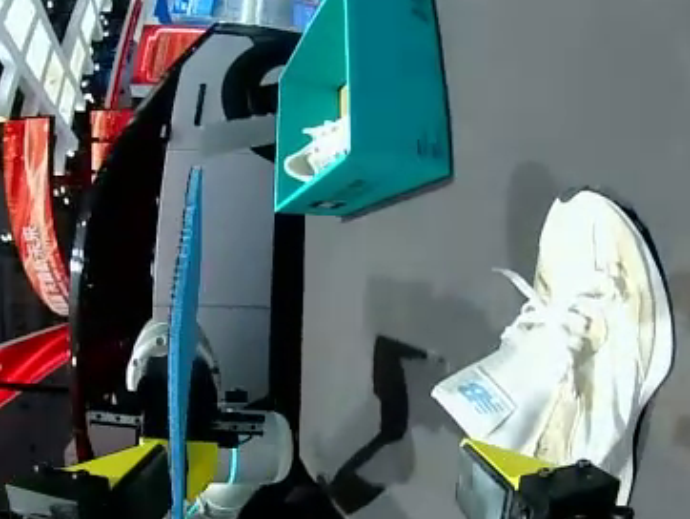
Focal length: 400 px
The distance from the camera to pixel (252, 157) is 2.702 m.
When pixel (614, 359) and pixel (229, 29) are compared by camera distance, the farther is pixel (229, 29).
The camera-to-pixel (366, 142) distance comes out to 0.438 m.
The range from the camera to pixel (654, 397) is 0.221 m.
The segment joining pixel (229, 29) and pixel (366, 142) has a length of 3.041 m.
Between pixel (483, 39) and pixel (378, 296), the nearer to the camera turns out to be pixel (483, 39).
